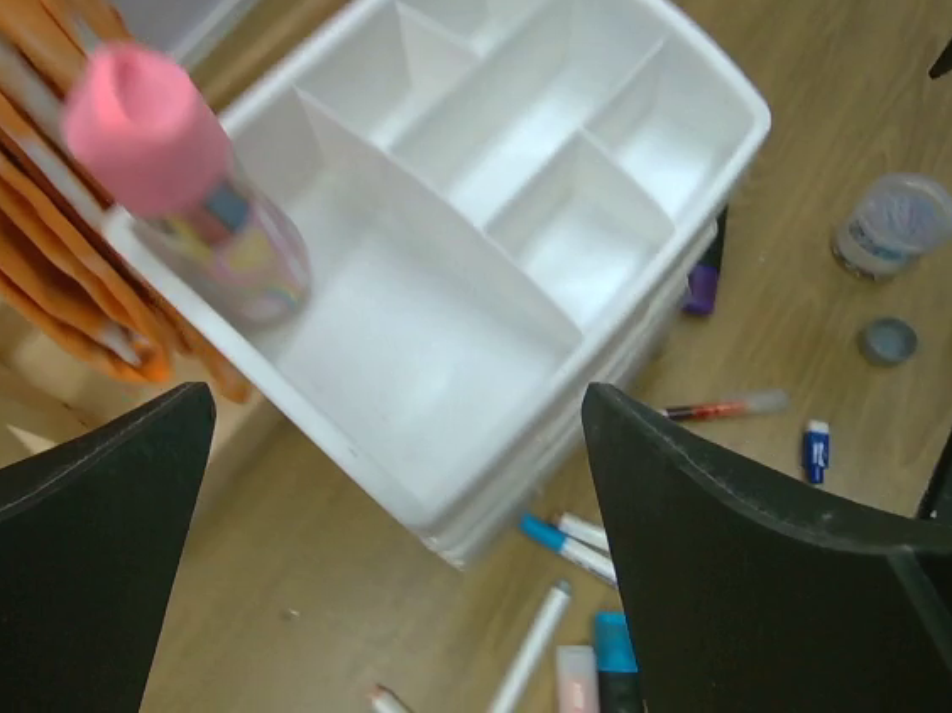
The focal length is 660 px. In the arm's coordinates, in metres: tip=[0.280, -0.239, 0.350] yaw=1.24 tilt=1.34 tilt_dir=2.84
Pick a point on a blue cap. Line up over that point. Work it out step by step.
Blue cap: at (612, 632)
Going straight down, the gripper lands at: (440, 491)
Error right in the picture ~ 0.083 m
Error up in the picture ~ -0.045 m
Picture right, in the arm's axes = (cos(yaw), sin(yaw)) = (cos(1.24), sin(1.24)) = (0.325, 0.946)
Picture up, in the arm's axes = (-sin(yaw), cos(yaw)) = (-0.946, 0.325)
Move = error right * picture right + error up * picture up = 0.083 * (0.325, 0.946) + (-0.045) * (-0.946, 0.325) = (0.070, 0.064) m
Target = tip + move = (0.280, -0.239) + (0.070, 0.064) = (0.350, -0.175) m
Distance to move = sqrt(0.070**2 + 0.064**2) = 0.095 m
Lined up already (within 0.02 m)? 0.095 >= 0.02, so no
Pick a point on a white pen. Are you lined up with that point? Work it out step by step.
White pen: at (514, 680)
Going straight down, the gripper lands at: (440, 491)
Error right in the picture ~ 0.021 m
Error up in the picture ~ -0.071 m
Picture right, in the arm's axes = (cos(yaw), sin(yaw)) = (cos(1.24), sin(1.24)) = (0.325, 0.946)
Picture up, in the arm's axes = (-sin(yaw), cos(yaw)) = (-0.946, 0.325)
Move = error right * picture right + error up * picture up = 0.021 * (0.325, 0.946) + (-0.071) * (-0.946, 0.325) = (0.074, -0.003) m
Target = tip + move = (0.280, -0.239) + (0.074, -0.003) = (0.354, -0.242) m
Distance to move = sqrt(0.074**2 + (-0.003)**2) = 0.074 m
Lined up (within 0.02 m)? 0.074 >= 0.02, so no
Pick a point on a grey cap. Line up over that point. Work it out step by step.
Grey cap: at (886, 340)
Going straight down, the gripper lands at: (440, 491)
Error right in the picture ~ 0.292 m
Error up in the picture ~ 0.135 m
Picture right, in the arm's axes = (cos(yaw), sin(yaw)) = (cos(1.24), sin(1.24)) = (0.325, 0.946)
Picture up, in the arm's axes = (-sin(yaw), cos(yaw)) = (-0.946, 0.325)
Move = error right * picture right + error up * picture up = 0.292 * (0.325, 0.946) + 0.135 * (-0.946, 0.325) = (-0.033, 0.320) m
Target = tip + move = (0.280, -0.239) + (-0.033, 0.320) = (0.247, 0.081) m
Distance to move = sqrt((-0.033)**2 + 0.320**2) = 0.322 m
Lined up already (within 0.02 m)? 0.322 >= 0.02, so no
